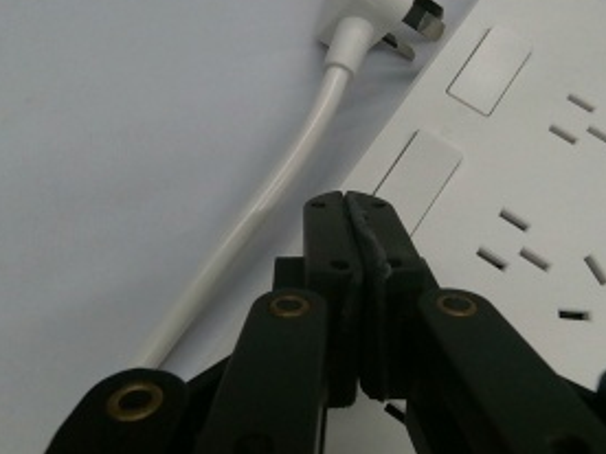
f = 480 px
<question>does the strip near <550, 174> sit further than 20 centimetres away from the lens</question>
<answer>No</answer>
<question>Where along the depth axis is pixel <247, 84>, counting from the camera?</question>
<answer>16.1 centimetres, roughly.</answer>
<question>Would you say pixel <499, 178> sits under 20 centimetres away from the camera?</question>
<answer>Yes</answer>
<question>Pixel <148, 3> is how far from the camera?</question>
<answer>That's 17.1 centimetres.</answer>
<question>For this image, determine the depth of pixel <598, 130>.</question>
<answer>13.2 centimetres, roughly.</answer>
